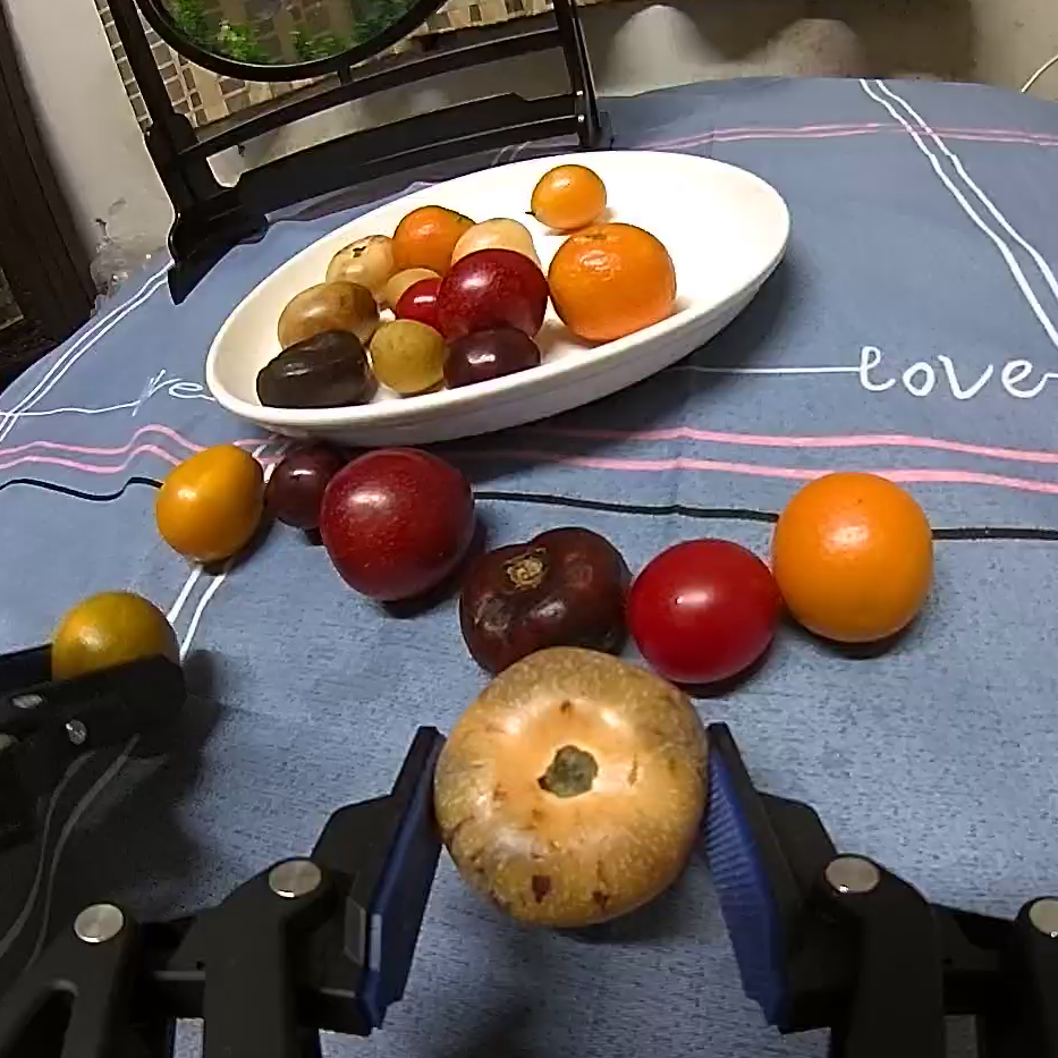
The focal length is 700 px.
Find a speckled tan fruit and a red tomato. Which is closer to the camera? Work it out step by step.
Speckled tan fruit: at (570, 777), depth ~ 9.9 cm
Red tomato: at (702, 608), depth ~ 14.1 cm
Comparison: 9.9 < 14.1
Closer to the camera: speckled tan fruit
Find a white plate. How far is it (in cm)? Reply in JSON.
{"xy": [721, 219], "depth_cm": 27.9}
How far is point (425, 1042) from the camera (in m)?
0.11
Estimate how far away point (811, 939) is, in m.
0.07
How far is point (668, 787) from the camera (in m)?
0.10
